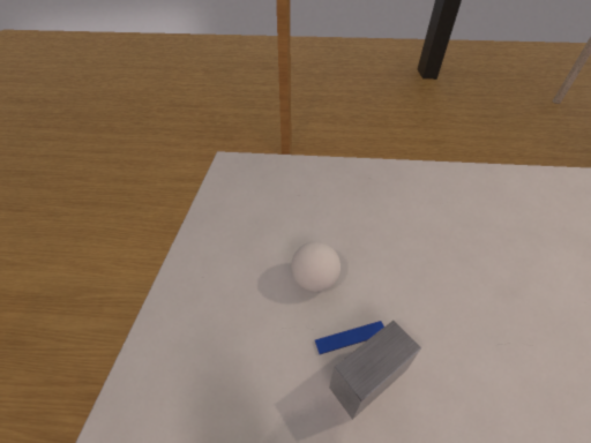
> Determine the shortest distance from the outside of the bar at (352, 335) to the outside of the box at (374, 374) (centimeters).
0.8
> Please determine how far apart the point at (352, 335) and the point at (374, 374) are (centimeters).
7.5
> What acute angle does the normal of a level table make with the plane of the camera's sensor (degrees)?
44
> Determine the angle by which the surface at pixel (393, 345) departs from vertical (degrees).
90
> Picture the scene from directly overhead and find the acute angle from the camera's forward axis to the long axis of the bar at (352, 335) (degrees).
73
